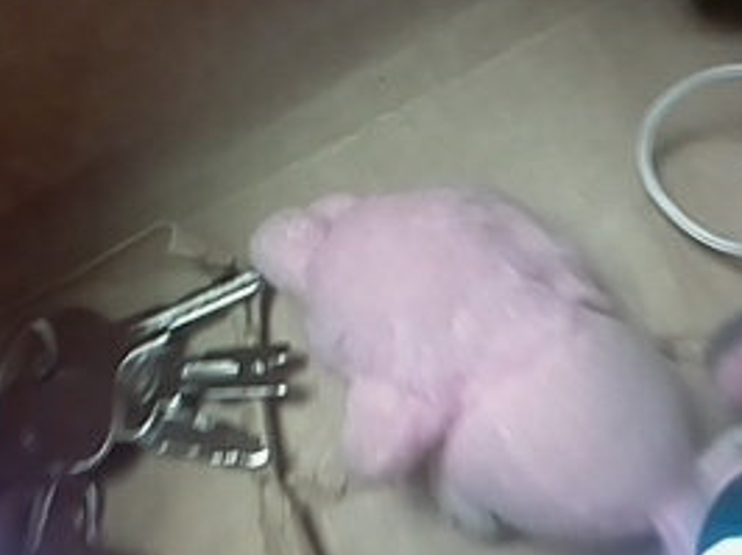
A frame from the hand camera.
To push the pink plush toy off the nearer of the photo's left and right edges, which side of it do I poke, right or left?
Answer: left
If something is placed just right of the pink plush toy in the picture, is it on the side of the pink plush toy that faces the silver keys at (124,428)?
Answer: no
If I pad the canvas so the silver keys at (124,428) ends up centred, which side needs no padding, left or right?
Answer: right
